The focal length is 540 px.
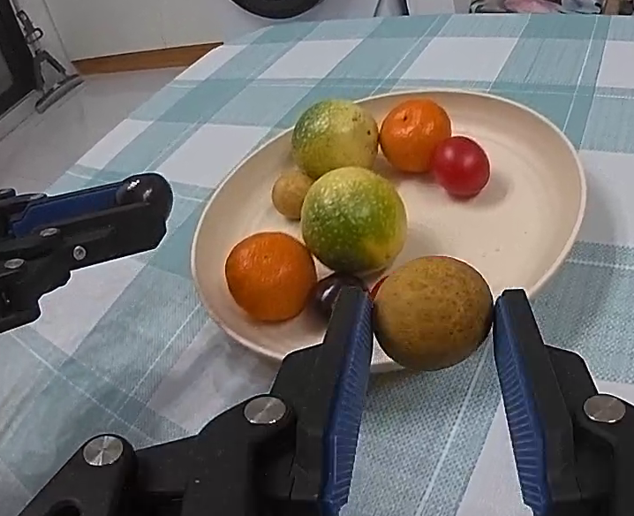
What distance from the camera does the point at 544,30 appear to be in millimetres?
390

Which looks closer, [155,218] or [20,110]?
[155,218]

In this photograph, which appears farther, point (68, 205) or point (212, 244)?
point (212, 244)

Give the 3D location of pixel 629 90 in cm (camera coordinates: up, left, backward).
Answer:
(10.7, -20.2, -29.9)

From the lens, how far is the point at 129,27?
6.181 feet

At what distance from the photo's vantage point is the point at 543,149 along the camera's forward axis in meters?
0.26

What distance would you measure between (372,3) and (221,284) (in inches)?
45.47

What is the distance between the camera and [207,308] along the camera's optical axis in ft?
0.78

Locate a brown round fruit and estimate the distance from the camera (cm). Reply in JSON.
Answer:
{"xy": [433, 312], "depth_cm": 11.5}

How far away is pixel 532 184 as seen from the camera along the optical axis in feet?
0.85

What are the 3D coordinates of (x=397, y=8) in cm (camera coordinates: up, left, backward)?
(61.3, -18.5, -122.7)

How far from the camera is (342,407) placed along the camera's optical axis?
0.09 metres

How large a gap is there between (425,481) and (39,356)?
238 millimetres

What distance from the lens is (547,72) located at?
1.120ft

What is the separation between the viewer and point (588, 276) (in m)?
0.22

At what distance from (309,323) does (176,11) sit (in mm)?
1756

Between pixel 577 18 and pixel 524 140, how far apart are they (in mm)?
213
